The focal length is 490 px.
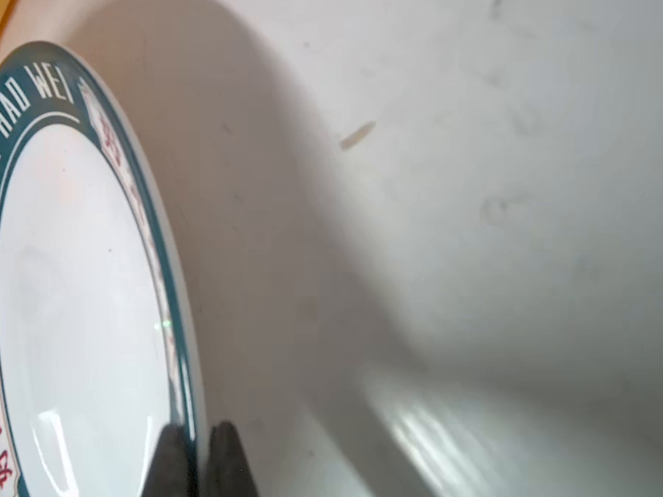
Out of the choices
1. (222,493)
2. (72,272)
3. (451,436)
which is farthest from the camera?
(72,272)

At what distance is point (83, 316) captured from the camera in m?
0.150

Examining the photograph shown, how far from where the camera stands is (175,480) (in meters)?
0.079

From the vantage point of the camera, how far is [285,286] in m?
0.113

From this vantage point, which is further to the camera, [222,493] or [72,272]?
[72,272]

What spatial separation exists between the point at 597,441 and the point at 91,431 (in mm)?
131

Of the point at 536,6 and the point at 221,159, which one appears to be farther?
the point at 221,159

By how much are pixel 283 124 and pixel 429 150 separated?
0.032 m

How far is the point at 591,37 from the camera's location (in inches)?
3.11

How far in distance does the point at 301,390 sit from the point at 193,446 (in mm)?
32

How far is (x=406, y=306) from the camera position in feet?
0.327

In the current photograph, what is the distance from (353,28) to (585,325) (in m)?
0.059

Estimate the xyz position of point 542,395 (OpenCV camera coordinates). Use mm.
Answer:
(30, 20, 91)

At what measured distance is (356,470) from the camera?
0.110 meters

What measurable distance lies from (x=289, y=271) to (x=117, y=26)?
0.311ft

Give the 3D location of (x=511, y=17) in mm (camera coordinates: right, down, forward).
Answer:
(27, -34, 83)

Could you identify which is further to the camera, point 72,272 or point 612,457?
point 72,272

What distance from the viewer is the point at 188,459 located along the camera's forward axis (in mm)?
85

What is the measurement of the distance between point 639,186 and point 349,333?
2.04 inches

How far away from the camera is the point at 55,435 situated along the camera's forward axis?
0.165 meters

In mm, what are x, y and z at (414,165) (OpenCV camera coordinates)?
(14, -14, 94)

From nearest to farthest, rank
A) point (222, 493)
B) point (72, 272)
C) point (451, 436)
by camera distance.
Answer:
point (222, 493) → point (451, 436) → point (72, 272)

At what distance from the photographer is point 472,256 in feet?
0.303
